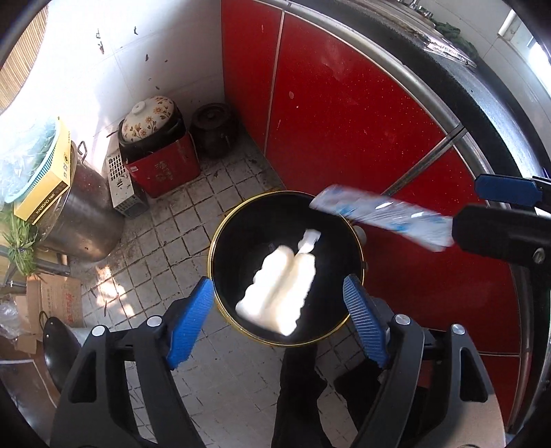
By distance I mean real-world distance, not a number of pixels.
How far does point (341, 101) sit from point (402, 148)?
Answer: About 0.139 metres.
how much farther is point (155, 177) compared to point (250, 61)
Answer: About 0.233 metres further away.
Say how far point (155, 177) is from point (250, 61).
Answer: About 0.558 metres, straight-line.
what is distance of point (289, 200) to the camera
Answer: The depth is 0.362 metres.
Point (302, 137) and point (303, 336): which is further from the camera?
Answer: The farther one is point (302, 137).
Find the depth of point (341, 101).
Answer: It's 0.320 metres away.
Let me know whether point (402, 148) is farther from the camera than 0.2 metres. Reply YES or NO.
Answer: YES
